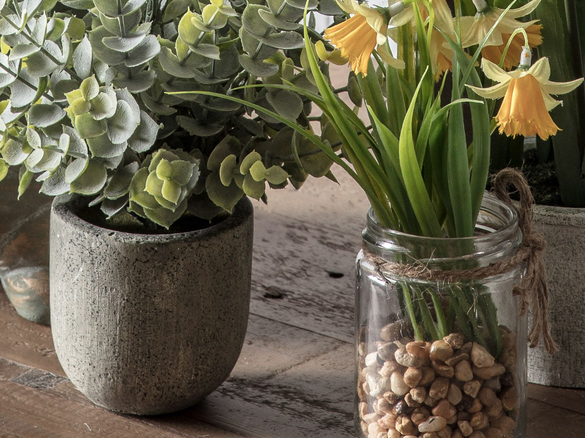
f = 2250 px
Operator: Tell me the distance from the viewpoint to the small grey concrete pot located at (149, 308).
Robot: 100.3 cm.
Operator: Straight-line distance, the glass jar located at (441, 346) to the small grey concrete pot located at (149, 308)?
Robot: 12.9 cm.
Operator: What's the camera depth reading for the glass jar located at (441, 346)?
Robot: 96.8 cm.
